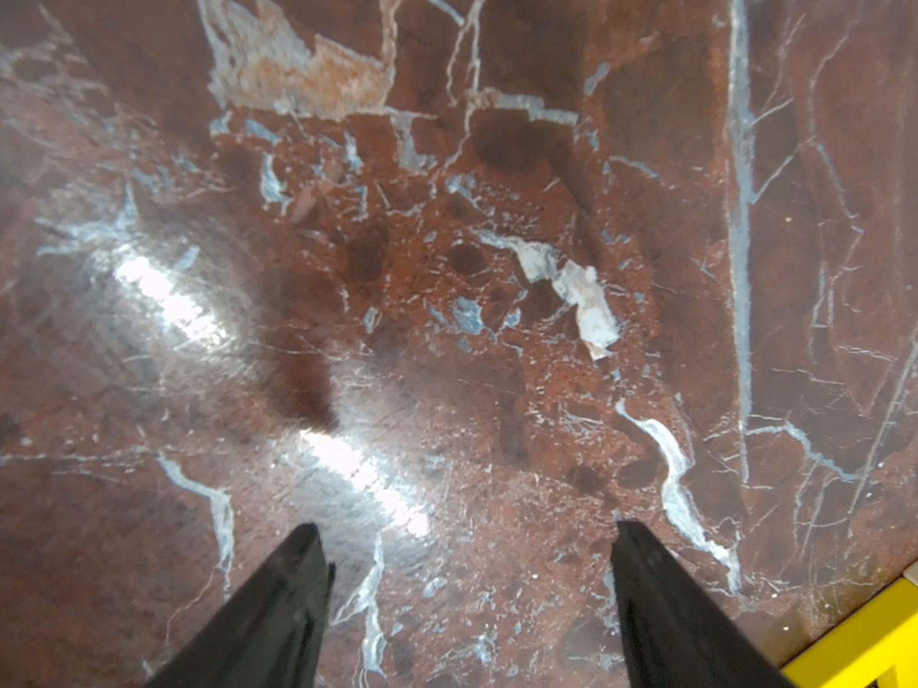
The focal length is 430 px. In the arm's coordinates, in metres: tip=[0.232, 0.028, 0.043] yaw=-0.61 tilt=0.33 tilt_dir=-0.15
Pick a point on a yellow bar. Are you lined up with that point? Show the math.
Yellow bar: at (869, 644)
Going straight down, the gripper lands at: (435, 445)
Offset right in the picture: about 0.217 m
Offset up in the picture: about -0.148 m
Picture right, in the arm's axes = (cos(yaw), sin(yaw)) = (cos(-0.61), sin(-0.61)) = (0.820, -0.573)
Picture up, in the arm's axes = (-sin(yaw), cos(yaw)) = (0.573, 0.820)
Move = offset right * picture right + offset up * picture up = 0.217 * (0.820, -0.573) + (-0.148) * (0.573, 0.820) = (0.093, -0.246) m
New position = tip + move = (0.232, 0.028) + (0.093, -0.246) = (0.325, -0.218) m
Distance to move = sqrt(0.093^2 + (-0.246)^2) = 0.263 m
Lined up (within 0.02 m)? 0.263 >= 0.02, so no
